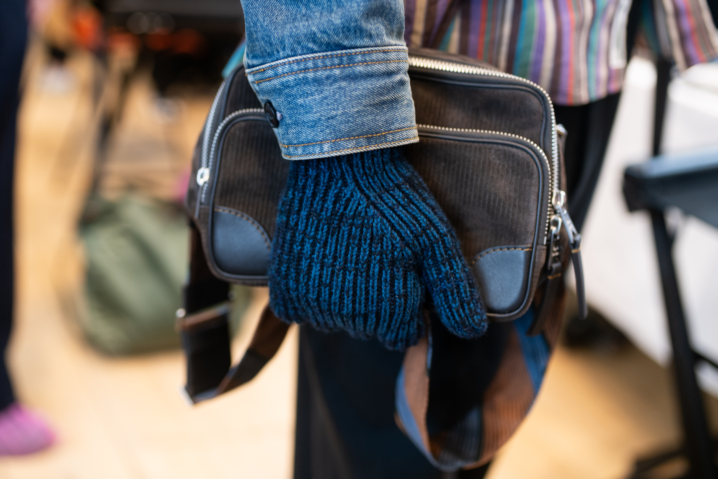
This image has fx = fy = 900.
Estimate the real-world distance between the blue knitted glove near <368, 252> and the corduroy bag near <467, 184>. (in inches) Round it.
4
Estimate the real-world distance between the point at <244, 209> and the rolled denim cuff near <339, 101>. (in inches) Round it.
5
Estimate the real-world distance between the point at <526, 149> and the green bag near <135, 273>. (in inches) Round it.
37
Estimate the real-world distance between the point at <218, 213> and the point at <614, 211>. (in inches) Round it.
35
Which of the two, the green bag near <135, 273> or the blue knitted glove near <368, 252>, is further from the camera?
green bag
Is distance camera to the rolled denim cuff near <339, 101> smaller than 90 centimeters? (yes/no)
Yes
